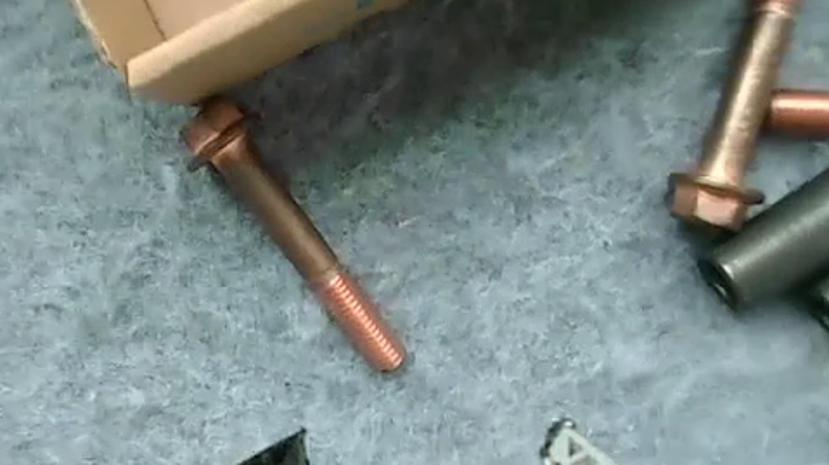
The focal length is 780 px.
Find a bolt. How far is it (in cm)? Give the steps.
Pixel: (295, 258)
Edge pixels: (199, 110), (402, 364)
Size in the image = √((402 - 199)² + (364 - 110)²) = 325 px
Real size ≈ 7.5 cm
Depth = focal length × real size / size in the image = 780 × 7.5 / 325 = 18.0 cm
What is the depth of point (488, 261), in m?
0.189
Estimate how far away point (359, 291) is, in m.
0.187
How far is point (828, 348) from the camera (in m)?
0.189
